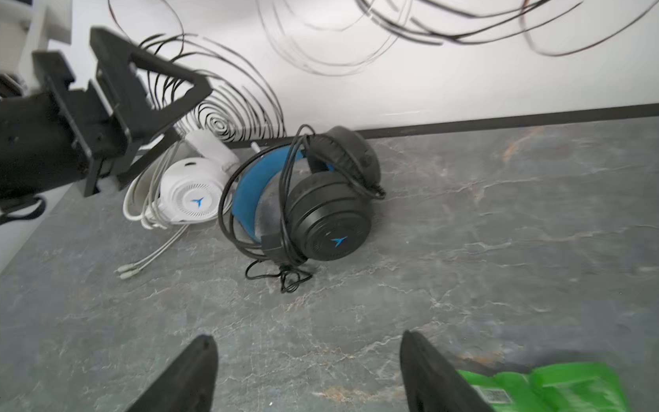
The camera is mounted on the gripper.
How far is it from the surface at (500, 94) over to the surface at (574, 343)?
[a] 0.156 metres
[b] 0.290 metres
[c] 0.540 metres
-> [b] 0.290 metres
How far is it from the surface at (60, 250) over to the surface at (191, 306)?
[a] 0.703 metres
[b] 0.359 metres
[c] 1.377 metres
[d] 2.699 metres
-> [b] 0.359 metres
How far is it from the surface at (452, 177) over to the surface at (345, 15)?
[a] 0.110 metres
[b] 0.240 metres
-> [b] 0.240 metres
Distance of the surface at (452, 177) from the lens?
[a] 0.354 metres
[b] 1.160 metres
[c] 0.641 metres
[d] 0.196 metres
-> [a] 0.354 metres
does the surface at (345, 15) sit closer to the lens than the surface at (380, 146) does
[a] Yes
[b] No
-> [a] Yes
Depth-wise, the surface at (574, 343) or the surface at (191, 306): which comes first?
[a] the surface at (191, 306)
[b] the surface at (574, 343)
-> [b] the surface at (574, 343)
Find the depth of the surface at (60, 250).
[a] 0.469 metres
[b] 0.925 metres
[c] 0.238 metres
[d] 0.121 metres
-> [a] 0.469 metres
